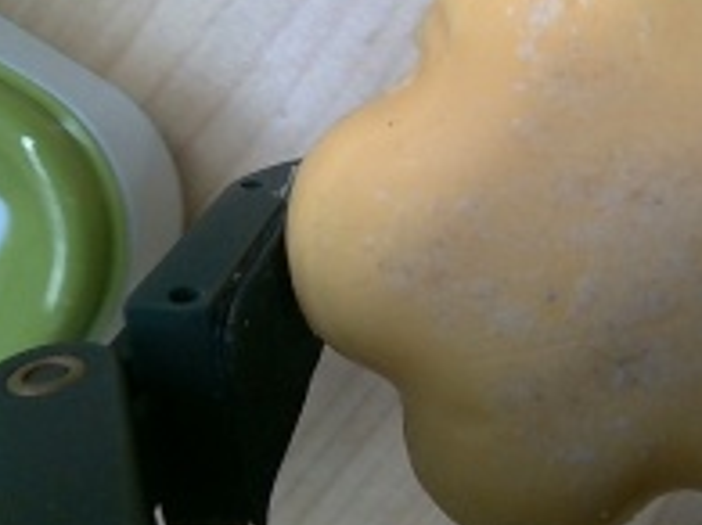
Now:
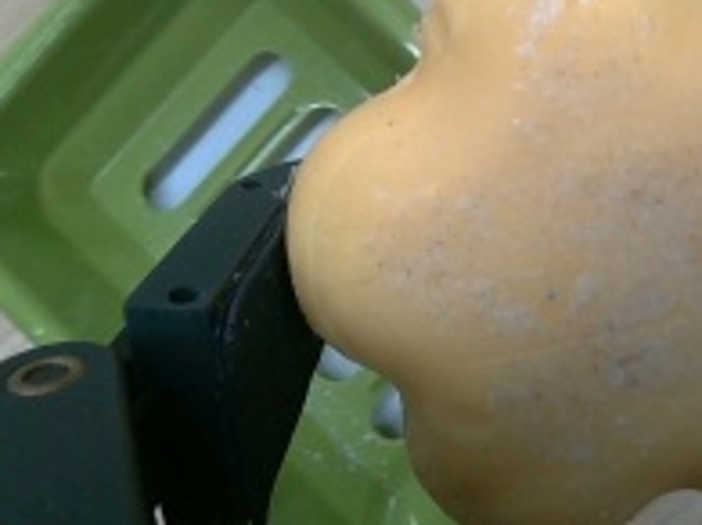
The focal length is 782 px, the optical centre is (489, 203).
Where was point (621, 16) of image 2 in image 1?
moved
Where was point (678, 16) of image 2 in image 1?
moved
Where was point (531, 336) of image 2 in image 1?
moved
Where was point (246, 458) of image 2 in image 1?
on the gripper
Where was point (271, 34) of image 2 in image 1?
out of view
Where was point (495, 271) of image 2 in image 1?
moved
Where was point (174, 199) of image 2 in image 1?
out of view
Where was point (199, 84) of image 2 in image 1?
out of view
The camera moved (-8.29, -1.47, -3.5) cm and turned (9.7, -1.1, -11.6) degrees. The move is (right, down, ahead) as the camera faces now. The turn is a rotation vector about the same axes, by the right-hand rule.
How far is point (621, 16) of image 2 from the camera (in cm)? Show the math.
Same point in image 1: it moved, so can't triangulate
Estimated depth: about 6.8 cm
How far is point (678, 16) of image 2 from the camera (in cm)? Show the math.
Same point in image 1: it moved, so can't triangulate
Estimated depth: about 6.9 cm
